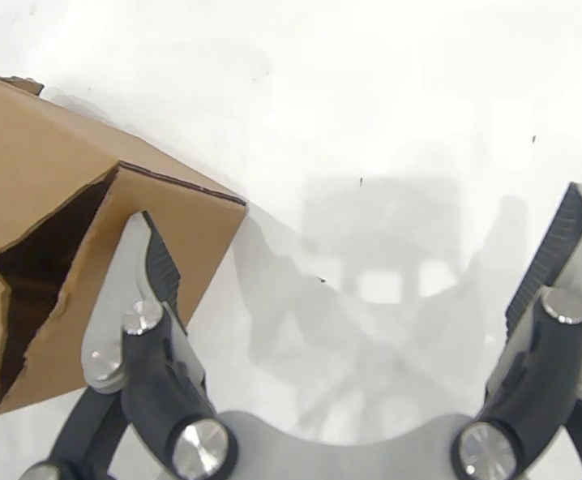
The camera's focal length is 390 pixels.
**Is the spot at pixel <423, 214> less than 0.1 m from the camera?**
No.

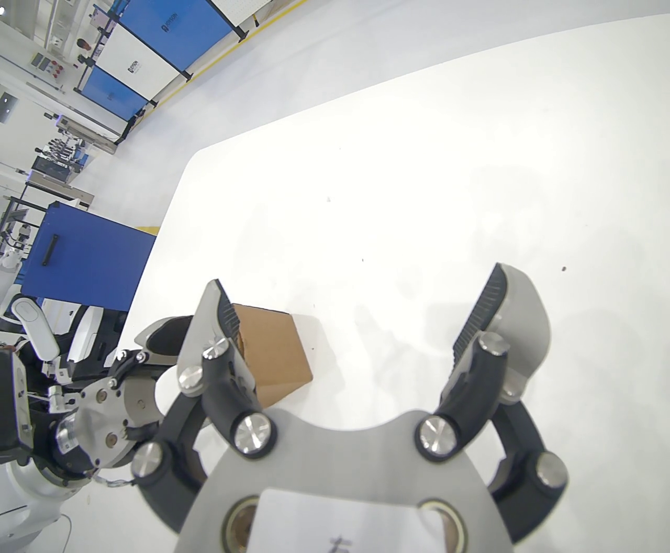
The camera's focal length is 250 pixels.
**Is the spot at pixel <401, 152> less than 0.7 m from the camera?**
Yes.

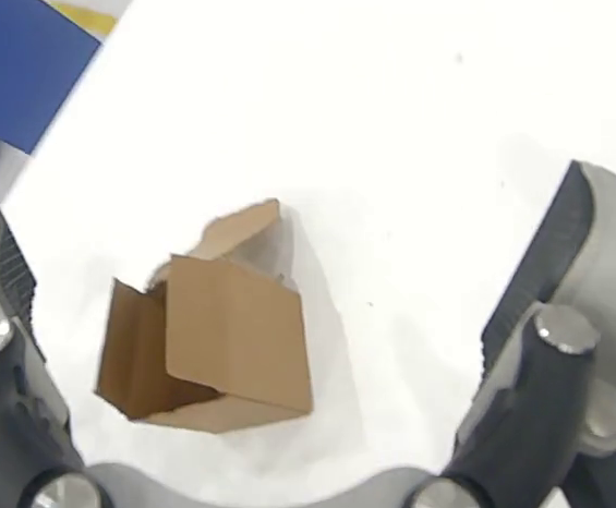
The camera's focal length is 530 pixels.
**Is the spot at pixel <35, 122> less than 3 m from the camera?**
Yes.

